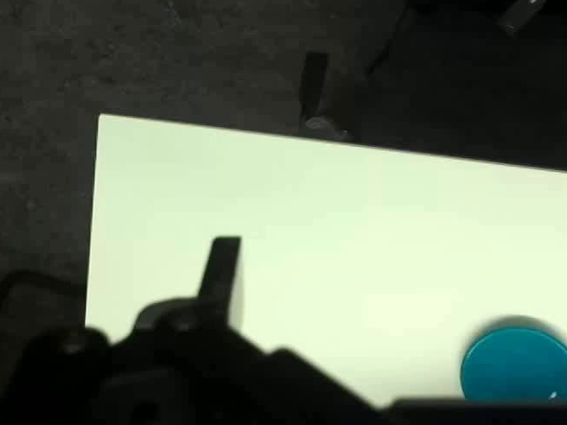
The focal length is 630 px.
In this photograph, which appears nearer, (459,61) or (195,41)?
(459,61)

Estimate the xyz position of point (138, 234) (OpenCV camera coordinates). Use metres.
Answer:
(-0.149, 0.022, 0.655)

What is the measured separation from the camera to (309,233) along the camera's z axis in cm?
60.5

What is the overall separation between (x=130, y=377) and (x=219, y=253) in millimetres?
41

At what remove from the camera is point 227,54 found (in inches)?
59.50

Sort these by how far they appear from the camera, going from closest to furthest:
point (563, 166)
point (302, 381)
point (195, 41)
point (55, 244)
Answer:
1. point (302, 381)
2. point (563, 166)
3. point (195, 41)
4. point (55, 244)

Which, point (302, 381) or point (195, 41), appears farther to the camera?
point (195, 41)

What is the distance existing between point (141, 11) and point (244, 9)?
271 millimetres

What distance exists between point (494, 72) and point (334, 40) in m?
0.362

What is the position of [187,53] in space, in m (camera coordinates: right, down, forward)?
(-0.234, -0.390, 1.541)

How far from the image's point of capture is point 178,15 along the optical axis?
60.34 inches

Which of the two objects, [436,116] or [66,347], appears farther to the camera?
[436,116]

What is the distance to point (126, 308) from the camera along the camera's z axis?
2.201 feet

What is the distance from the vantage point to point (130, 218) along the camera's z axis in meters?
0.656

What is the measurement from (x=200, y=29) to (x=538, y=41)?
0.771 metres

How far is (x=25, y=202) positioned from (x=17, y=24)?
0.473m

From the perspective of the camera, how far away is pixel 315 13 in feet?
4.722

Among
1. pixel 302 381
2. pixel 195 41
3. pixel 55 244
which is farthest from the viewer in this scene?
pixel 55 244

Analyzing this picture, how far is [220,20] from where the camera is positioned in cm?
150.5

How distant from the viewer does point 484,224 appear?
1.840ft

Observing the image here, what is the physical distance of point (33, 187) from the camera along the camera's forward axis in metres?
1.708

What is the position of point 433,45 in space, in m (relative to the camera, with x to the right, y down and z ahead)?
(0.329, -0.368, 1.372)

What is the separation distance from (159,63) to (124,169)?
98.1 centimetres
